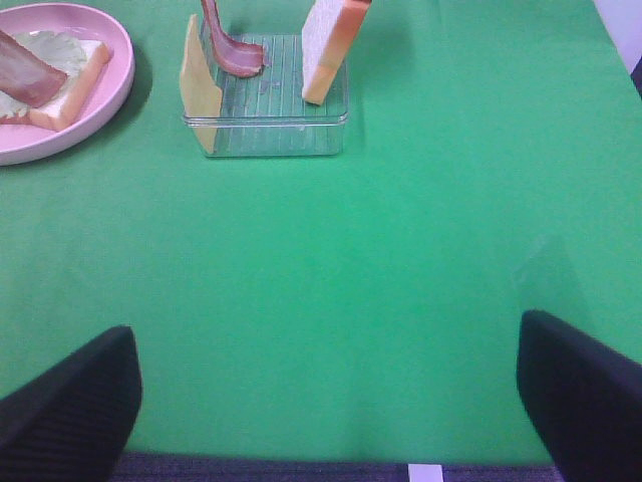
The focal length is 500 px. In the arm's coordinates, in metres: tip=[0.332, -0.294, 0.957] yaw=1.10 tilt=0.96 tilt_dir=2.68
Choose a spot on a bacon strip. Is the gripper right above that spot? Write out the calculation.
Bacon strip: at (27, 79)
Where the gripper would land: (318, 480)
Gap right in the image ~ -0.252 m
Gap up in the image ~ 0.314 m
Image right, in the arm's axes = (cos(yaw), sin(yaw)) = (cos(1.10), sin(1.10)) = (0.454, 0.891)
Image up, in the arm's axes = (-sin(yaw), cos(yaw)) = (-0.891, 0.454)
Move = gap right * image right + gap up * image up = -0.252 * (0.454, 0.891) + 0.314 * (-0.891, 0.454) = (-0.394, -0.082) m
Goal = tip + move = (0.332, -0.294) + (-0.394, -0.082) = (-0.062, -0.376) m
Distance to move = sqrt((-0.394)**2 + (-0.082)**2) = 0.402 m
Lined up (within 0.02 m)? 0.402 >= 0.02, so no
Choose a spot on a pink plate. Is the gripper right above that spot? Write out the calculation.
Pink plate: at (23, 143)
Where the gripper would land: (318, 480)
Gap right in the image ~ -0.253 m
Gap up in the image ~ 0.265 m
Image right, in the arm's axes = (cos(yaw), sin(yaw)) = (cos(1.10), sin(1.10)) = (0.454, 0.891)
Image up, in the arm's axes = (-sin(yaw), cos(yaw)) = (-0.891, 0.454)
Move = gap right * image right + gap up * image up = -0.253 * (0.454, 0.891) + 0.265 * (-0.891, 0.454) = (-0.351, -0.105) m
Goal = tip + move = (0.332, -0.294) + (-0.351, -0.105) = (-0.019, -0.399) m
Distance to move = sqrt((-0.351)**2 + (-0.105)**2) = 0.366 m
Lined up (within 0.02 m)? 0.366 >= 0.02, so no
